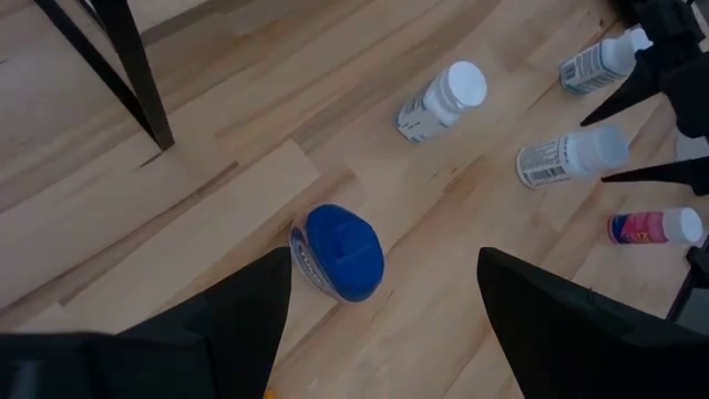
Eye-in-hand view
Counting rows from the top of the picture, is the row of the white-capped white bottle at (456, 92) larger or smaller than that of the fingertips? The row number is smaller for the white-capped white bottle at (456, 92).
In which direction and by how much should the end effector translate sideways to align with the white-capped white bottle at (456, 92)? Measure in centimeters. Centering the tool tip on the white-capped white bottle at (456, 92) calls for a sideways translation of 6.8 centimeters to the right.
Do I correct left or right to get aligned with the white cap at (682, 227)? In the photo, the white cap at (682, 227) is found to the right of the gripper.
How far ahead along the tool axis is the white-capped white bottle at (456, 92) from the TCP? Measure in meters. Along where the gripper points, the separation between its tips and the white-capped white bottle at (456, 92) is 0.200 meters.
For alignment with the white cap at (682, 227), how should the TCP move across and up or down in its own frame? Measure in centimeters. To center the white cap at (682, 227) on the tool axis, the gripper moves 33.9 centimeters to the right and 10.0 centimeters down.
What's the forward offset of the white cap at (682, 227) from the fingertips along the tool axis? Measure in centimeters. Only counting the approach direction, the white cap at (682, 227) is forward of the fingertip plane by 25.5 centimeters.
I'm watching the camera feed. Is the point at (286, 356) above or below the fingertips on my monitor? In the camera image, the point at (286, 356) is below the fingertips.
